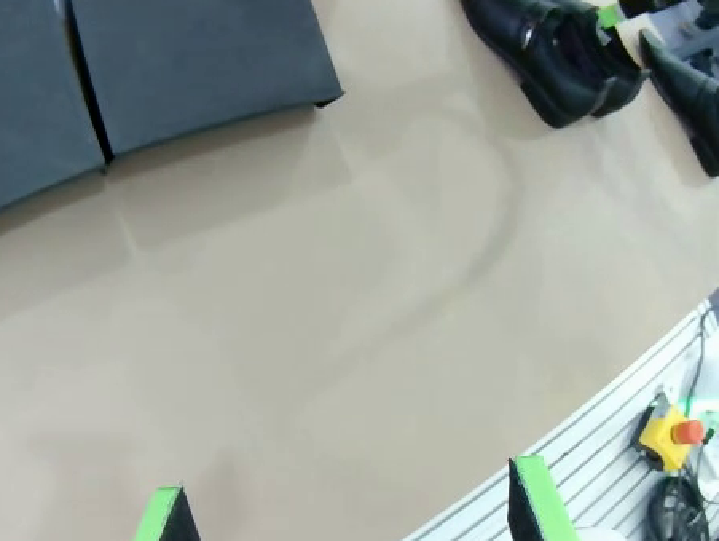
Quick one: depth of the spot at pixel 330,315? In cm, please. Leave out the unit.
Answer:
51.9
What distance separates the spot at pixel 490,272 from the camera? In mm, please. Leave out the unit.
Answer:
598
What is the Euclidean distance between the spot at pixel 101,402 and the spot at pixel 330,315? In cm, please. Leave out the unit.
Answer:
21.4
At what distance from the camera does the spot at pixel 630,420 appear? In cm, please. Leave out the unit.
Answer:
80.0
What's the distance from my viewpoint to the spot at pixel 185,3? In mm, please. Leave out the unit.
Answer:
450
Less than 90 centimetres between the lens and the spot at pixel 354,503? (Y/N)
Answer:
Y
